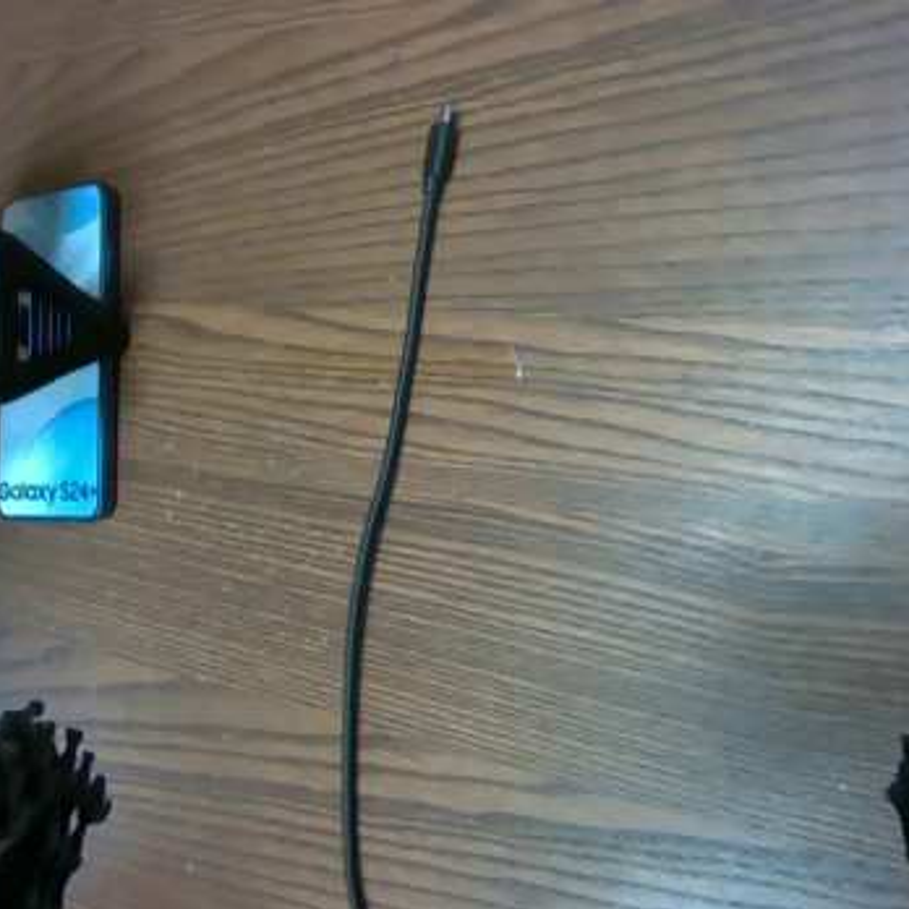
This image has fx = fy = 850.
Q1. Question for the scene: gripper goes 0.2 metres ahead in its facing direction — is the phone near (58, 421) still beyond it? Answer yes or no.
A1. Yes.

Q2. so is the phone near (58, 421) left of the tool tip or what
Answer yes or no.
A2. Yes.

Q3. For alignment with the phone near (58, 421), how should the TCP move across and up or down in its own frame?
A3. Left 0.211 metres, down 0.073 metres.

